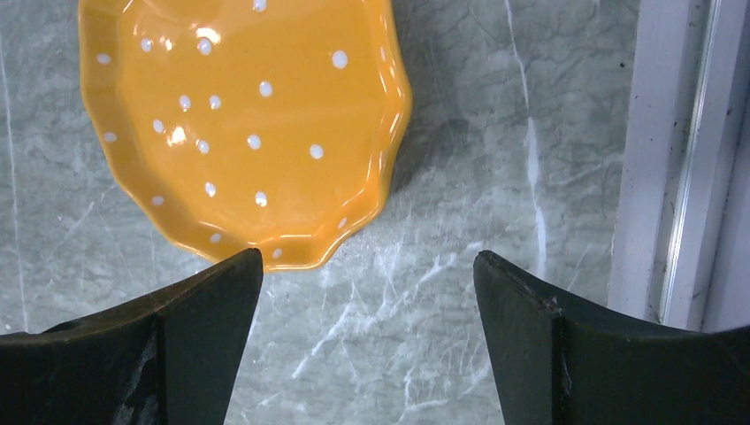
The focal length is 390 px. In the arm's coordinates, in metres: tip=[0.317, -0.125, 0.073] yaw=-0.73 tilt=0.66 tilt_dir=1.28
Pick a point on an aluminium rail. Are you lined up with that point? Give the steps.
Aluminium rail: at (672, 159)
Going straight down, the gripper lands at: (409, 213)
Gap right in the picture ≈ 0.120 m
Gap up in the picture ≈ 0.034 m
Picture right, in the arm's axes = (cos(yaw), sin(yaw)) = (cos(-0.73), sin(-0.73)) = (0.745, -0.667)
Picture up, in the arm's axes = (-sin(yaw), cos(yaw)) = (0.667, 0.745)
Move = gap right * picture right + gap up * picture up = 0.120 * (0.745, -0.667) + 0.034 * (0.667, 0.745) = (0.112, -0.055) m
Goal = tip + move = (0.317, -0.125) + (0.112, -0.055) = (0.429, -0.180) m
Length of the move = sqrt(0.112^2 + (-0.055)^2) = 0.125 m
Lined up (within 0.02 m)? 0.125 >= 0.02, so no
